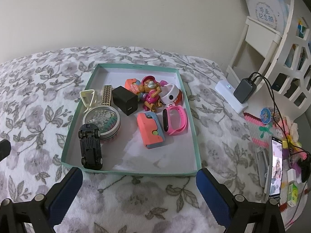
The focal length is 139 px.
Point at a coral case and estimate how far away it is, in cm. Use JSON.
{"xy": [150, 130], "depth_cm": 24.6}
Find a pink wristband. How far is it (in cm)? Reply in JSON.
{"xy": [175, 121], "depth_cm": 28.9}
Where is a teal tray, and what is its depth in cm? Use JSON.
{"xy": [129, 171], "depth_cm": 22.3}
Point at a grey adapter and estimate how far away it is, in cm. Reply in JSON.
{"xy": [243, 91], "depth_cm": 28.8}
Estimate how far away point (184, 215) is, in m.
0.18
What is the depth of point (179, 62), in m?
0.44
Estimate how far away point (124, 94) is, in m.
0.27
